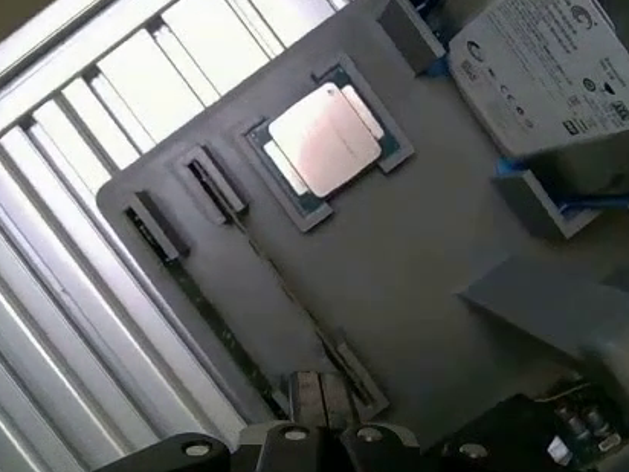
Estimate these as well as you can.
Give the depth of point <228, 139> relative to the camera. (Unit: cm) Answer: 28.4 cm
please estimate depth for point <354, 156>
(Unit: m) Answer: 0.275 m
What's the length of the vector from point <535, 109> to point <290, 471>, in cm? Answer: 18.5 cm
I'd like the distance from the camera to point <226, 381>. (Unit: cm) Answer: 29.5 cm
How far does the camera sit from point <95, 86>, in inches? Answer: 11.5 in
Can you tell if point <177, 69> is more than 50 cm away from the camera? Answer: nope
